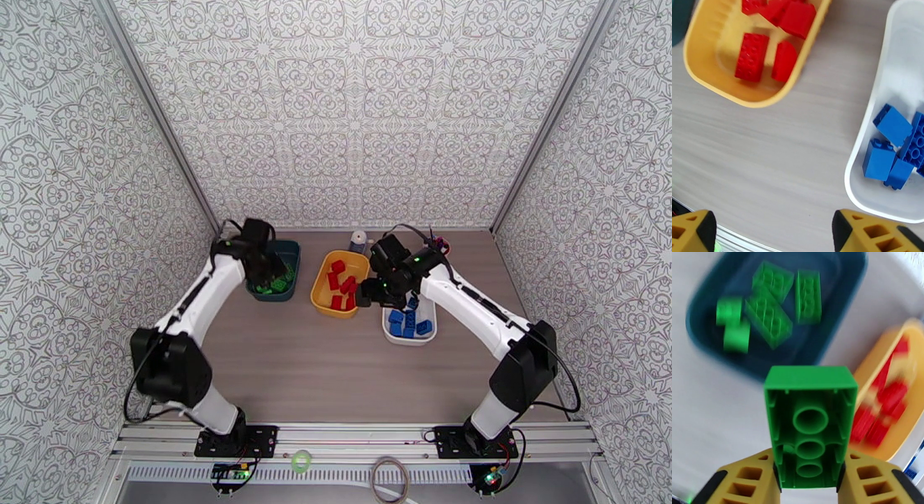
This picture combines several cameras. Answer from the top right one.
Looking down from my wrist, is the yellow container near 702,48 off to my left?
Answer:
Yes
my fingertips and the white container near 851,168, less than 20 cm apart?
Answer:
Yes
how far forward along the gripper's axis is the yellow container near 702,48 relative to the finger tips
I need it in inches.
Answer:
8.4 in
